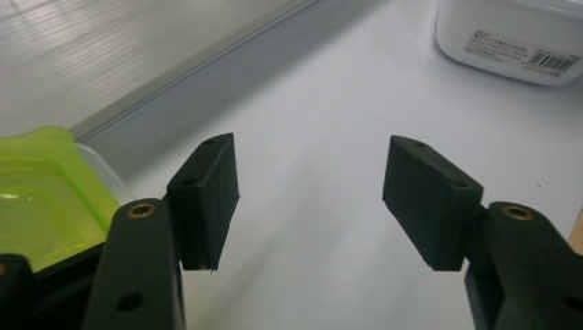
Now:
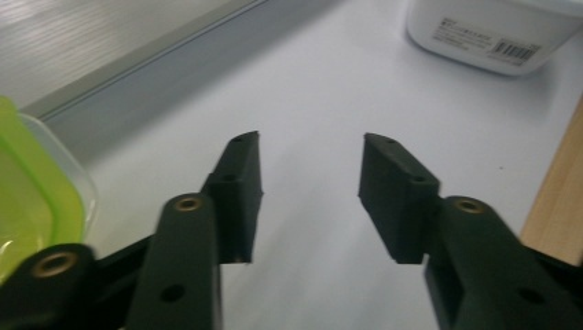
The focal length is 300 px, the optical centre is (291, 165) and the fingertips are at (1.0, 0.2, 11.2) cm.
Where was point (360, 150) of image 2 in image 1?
[386, 153]
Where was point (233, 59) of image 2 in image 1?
[264, 73]
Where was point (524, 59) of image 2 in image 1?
[563, 70]
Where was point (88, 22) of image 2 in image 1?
[125, 43]
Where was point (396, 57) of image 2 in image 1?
[426, 70]
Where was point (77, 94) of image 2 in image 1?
[118, 112]
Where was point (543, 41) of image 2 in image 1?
out of view
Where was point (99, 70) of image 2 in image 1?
[137, 90]
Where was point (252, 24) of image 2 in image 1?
[281, 37]
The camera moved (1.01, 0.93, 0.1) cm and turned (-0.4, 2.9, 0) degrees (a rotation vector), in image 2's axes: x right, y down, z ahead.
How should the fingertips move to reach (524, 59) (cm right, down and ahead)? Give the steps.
Match in image 1: (563, 70)
Lens distortion: small
With the camera's turn undone = (563, 70) rotated by (0.4, -2.9, 0) degrees = (537, 72)
Disparity in x = 537 - 524 = 13 px
Pixels from centre = 537 - 291 = 246 px
Depth = (focal length · move right - pixels from centre · move ahead) / disparity = (300 · 1.01 - 246 · 0.1) / 13 = (303 - 24.6) / 13 = 278.4 / 13 = 21.4 cm
Right of the camera ≈ 16.8 cm
Down from the camera ≈ -7.6 cm
Offset = (right, down, depth) - fingertips = (16.8, -7.6, 21.4) - (1.0, 0.2, 11.2) = (15.8, -7.8, 10.2) cm
Between the fingers? no
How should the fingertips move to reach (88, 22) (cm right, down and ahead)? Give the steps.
Match in image 1: (125, 43)
Lens distortion: small
With the camera's turn undone = (125, 43) rotated by (0.4, -2.9, 0) degrees = (104, 37)
Disparity in x = 104 - 88 = 16 px
Pixels from centre = 104 - 291 = -187 px
Depth = (focal length · move right - pixels from centre · move ahead) / disparity = (300 · 1.01 - (-187) · 0.1) / 16 = (303 - (-18.7)) / 16 = 321.7 / 16 = 20.1 cm
Right of the camera ≈ -13.8 cm
Down from the camera ≈ -9.7 cm
Offset = (right, down, depth) - fingertips = (-13.8, -9.7, 20.1) - (1.0, 0.2, 11.2) = (-14.8, -9.9, 8.9) cm
Between the fingers? no
